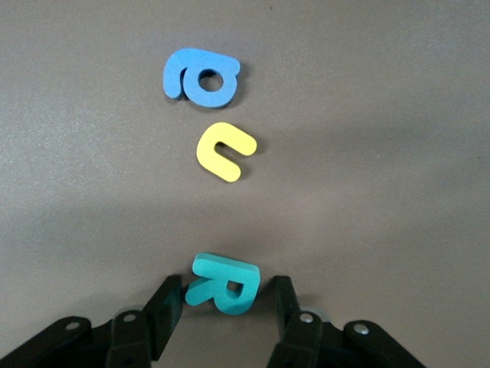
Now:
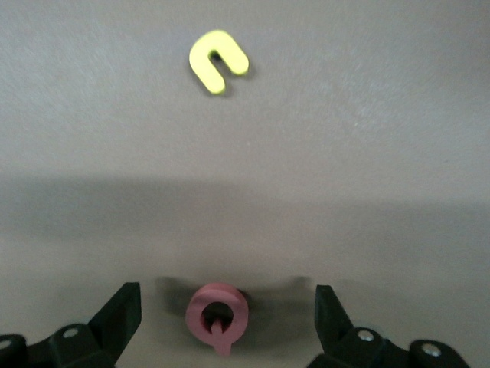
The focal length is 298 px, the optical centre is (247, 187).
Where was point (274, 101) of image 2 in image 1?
[291, 164]
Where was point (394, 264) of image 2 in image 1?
[462, 272]
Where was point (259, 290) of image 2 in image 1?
hidden
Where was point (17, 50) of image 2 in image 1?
[35, 208]
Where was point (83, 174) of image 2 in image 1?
[136, 297]
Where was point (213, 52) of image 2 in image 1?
[218, 143]
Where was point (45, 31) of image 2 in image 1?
[54, 181]
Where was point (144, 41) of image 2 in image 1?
[147, 155]
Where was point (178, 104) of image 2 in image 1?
[201, 201]
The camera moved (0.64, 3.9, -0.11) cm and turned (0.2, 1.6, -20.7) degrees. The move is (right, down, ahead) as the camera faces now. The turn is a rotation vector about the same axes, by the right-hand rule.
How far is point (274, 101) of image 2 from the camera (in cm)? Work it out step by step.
Same point in image 1: (291, 164)
Lens distortion: small
Corrected for the turn = (291, 164) rotated by (-0.2, -1.6, 20.7) degrees = (288, 181)
Shift in y = 181 − 101 = 80 px
Pixels from centre = 181 − 187 = -6 px
Depth = (focal length × move down − pixels from centre × move ahead) ÷ shift = (298 × 3.9 − (-6) × (-0.11)) ÷ 80 = (1162.2 − 0.66) ÷ 80 = 1161.54 ÷ 80 = 14.5 cm
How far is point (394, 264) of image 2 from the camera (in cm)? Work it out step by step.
Same point in image 1: (462, 272)
Lens distortion: small
Corrected for the turn = (462, 272) rotated by (-0.2, -1.6, 20.7) degrees = (407, 340)
Shift in y = 340 − 264 = 76 px
Pixels from centre = 340 − 187 = 153 px
Depth = (focal length × move down − pixels from centre × move ahead) ÷ shift = (298 × 3.9 − 153 × (-0.11)) ÷ 76 = (1162.2 − (-16.83)) ÷ 76 = 1179.03 ÷ 76 = 15.5 cm
